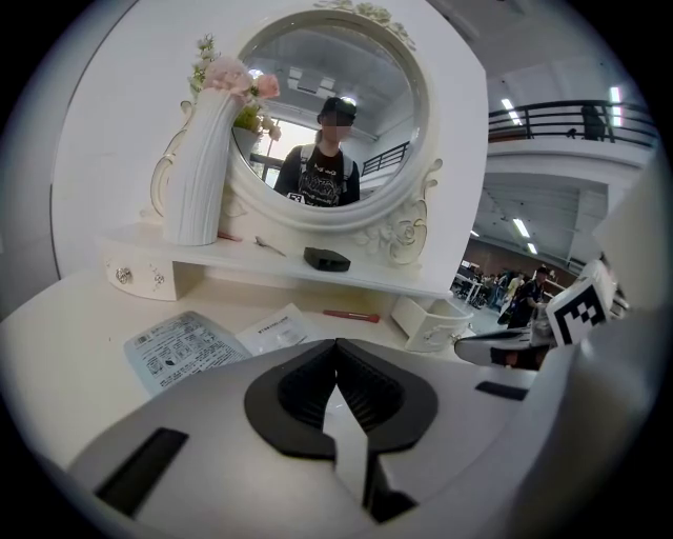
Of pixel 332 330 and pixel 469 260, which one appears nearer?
pixel 332 330

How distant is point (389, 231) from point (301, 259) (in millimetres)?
224

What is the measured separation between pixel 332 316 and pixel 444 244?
43.8 cm

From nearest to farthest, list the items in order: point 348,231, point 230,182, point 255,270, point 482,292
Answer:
point 255,270 < point 230,182 < point 348,231 < point 482,292

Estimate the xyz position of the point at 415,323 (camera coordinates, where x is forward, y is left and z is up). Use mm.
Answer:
(250, -139, -100)

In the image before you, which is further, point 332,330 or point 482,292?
point 482,292

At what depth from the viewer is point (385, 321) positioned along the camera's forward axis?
315mm

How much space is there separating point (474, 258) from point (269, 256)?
6092 millimetres

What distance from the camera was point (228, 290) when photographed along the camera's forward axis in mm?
266

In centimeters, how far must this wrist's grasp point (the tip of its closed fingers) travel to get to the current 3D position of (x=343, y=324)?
17.5

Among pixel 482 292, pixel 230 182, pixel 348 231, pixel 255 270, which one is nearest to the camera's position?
pixel 255 270

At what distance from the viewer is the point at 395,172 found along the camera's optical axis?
1.099 feet

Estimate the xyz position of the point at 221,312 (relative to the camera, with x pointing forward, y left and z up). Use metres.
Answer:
(0.207, 0.175, -0.070)

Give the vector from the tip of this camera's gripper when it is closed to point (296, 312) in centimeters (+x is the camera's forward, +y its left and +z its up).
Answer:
(14.3, 7.4, -2.2)

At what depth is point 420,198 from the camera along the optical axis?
34.8 centimetres

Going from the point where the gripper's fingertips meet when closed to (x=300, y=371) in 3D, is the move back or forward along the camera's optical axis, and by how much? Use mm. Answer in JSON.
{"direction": "back", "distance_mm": 40}

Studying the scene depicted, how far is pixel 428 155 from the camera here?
1.017 ft

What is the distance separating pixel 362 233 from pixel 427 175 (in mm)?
229

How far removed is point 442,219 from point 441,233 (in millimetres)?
43

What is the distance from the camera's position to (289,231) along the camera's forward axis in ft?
1.00

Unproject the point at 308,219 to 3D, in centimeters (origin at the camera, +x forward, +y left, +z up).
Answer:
(29.5, 5.3, 9.0)

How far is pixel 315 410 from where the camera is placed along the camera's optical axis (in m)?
0.07

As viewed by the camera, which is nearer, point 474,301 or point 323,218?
point 323,218

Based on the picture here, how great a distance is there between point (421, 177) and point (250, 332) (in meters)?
0.46

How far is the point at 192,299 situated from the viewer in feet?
0.67

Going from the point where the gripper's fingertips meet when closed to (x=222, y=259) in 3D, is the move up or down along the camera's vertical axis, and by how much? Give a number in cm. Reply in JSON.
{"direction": "up", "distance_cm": 6.3}

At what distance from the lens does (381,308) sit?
1.045ft
